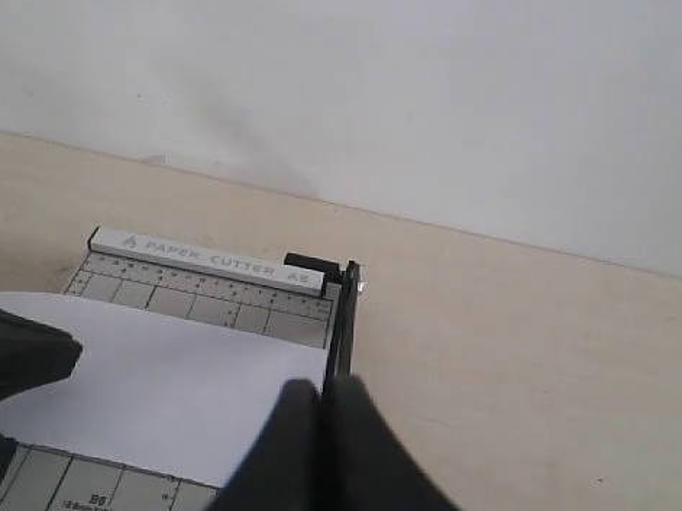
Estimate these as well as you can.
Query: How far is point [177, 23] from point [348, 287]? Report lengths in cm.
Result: Roughly 24.4 centimeters.
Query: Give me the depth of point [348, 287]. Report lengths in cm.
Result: Looks like 49.4 centimeters.
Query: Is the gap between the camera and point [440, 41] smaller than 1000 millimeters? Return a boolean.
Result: true
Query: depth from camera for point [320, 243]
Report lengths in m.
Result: Somewhere near 0.589 meters.
